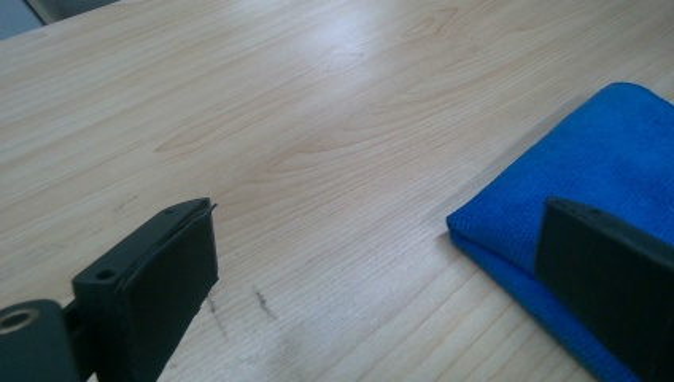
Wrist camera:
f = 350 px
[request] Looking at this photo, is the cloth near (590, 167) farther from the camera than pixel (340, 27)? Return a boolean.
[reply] False
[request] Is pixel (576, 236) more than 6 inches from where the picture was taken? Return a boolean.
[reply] False
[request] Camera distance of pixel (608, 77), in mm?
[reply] 237 millimetres.
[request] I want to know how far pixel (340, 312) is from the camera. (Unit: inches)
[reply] 6 inches.
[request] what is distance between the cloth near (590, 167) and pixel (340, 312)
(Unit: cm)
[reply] 14 centimetres.
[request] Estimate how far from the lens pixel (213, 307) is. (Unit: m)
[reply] 0.16 metres.
